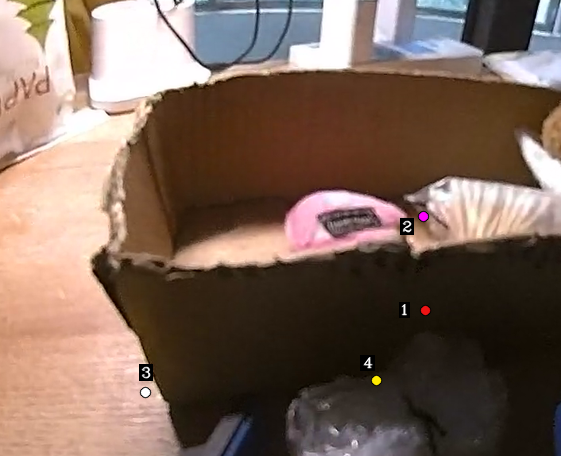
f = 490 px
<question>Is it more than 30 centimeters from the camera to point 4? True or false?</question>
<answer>false</answer>
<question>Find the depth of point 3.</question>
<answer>16.5 centimeters</answer>
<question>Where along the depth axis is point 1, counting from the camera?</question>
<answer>13.5 centimeters</answer>
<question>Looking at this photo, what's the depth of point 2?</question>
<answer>24.1 centimeters</answer>
